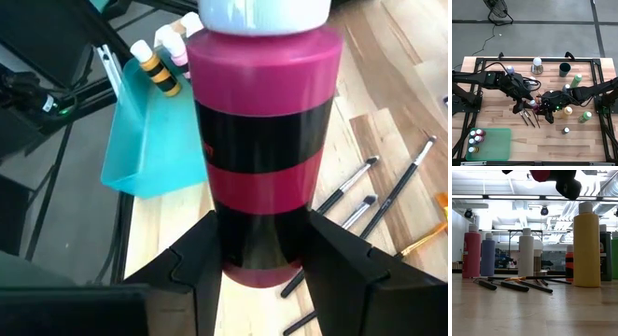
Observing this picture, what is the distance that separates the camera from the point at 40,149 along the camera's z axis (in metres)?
2.467

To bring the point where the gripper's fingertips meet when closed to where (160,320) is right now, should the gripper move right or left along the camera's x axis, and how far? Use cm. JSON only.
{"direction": "left", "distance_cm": 2.4}

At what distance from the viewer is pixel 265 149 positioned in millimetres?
66

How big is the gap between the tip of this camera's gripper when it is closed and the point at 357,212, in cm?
22.2

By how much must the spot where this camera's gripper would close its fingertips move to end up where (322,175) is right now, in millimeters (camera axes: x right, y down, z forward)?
(97, -11, 229)

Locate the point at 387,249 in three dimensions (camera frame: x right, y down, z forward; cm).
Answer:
(15.1, 7.5, 27.1)

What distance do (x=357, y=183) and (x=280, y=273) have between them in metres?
0.253

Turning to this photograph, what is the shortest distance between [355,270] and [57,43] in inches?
127.47

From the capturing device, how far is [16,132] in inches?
97.61

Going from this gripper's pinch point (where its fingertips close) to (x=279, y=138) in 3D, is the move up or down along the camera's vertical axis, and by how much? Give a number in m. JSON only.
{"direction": "up", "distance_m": 0.025}

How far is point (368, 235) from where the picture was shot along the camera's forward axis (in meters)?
0.284

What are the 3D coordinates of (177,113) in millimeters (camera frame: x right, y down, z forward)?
(-77, -91, 509)

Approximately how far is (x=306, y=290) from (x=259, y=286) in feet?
0.712

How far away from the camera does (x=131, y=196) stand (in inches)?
18.04

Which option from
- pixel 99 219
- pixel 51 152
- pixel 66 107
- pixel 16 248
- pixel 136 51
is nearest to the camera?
pixel 136 51

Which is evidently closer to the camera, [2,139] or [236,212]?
[236,212]

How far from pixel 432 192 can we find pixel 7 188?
2.437 metres

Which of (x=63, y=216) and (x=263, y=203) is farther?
(x=63, y=216)

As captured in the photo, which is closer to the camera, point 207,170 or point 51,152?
point 207,170

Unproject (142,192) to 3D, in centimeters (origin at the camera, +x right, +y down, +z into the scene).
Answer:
(-11.2, 3.4, 42.0)

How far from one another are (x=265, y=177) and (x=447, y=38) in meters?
0.410

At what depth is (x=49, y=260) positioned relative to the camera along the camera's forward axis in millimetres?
1760

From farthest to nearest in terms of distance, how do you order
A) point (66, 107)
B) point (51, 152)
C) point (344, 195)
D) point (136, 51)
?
point (51, 152)
point (66, 107)
point (136, 51)
point (344, 195)

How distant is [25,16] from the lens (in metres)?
2.482

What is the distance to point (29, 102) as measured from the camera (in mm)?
628

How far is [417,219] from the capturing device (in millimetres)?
271

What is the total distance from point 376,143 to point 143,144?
0.353m
